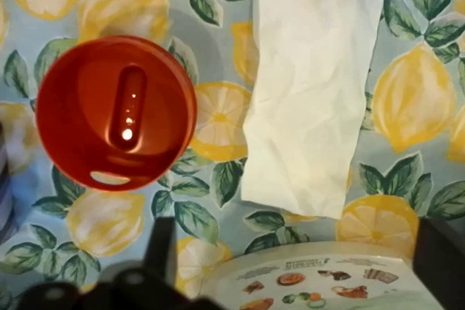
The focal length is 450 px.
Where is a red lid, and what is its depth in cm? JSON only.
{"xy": [117, 103], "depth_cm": 39.5}
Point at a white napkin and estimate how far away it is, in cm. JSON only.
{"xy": [314, 21], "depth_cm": 36.1}
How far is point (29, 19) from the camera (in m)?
0.394
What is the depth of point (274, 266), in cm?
37.7
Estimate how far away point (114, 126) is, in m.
0.401
